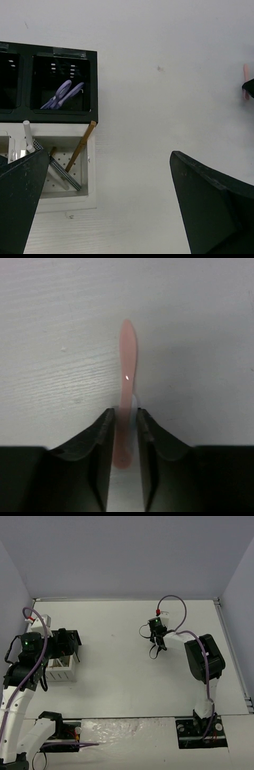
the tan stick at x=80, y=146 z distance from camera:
267 millimeters.
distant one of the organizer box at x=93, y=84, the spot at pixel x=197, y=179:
The organizer box at x=93, y=84.
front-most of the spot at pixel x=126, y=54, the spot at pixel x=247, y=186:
The spot at pixel x=247, y=186.
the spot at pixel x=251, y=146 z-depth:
496 millimeters.
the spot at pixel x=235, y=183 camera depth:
87 millimeters.
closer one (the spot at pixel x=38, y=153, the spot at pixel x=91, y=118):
The spot at pixel x=38, y=153.
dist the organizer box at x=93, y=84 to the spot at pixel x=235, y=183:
229 millimeters.
